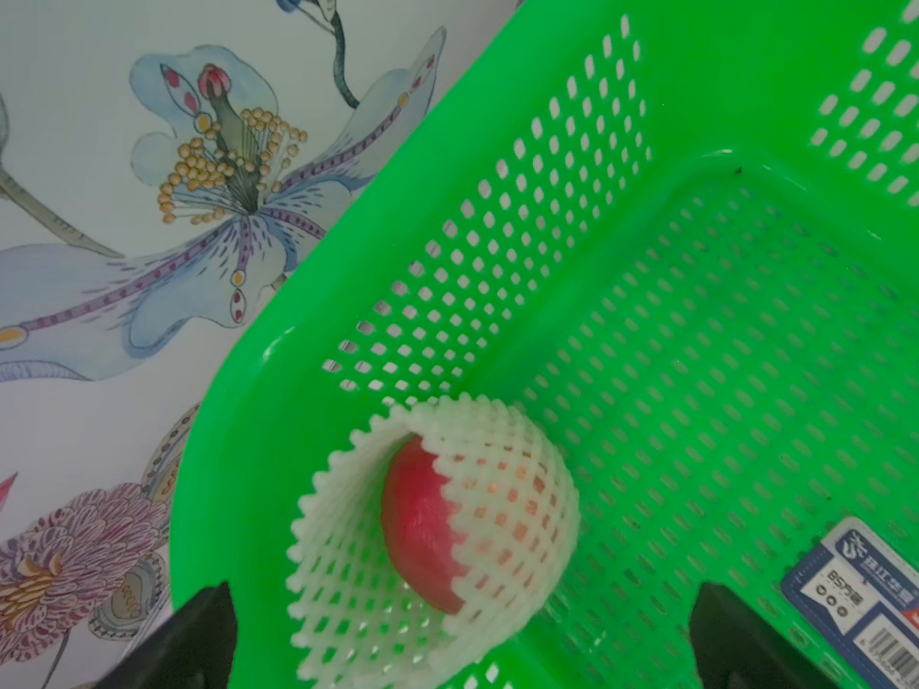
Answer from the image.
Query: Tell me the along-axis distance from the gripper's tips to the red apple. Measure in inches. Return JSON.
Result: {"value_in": 1.9}
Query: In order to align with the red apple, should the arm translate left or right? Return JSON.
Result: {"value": "left"}
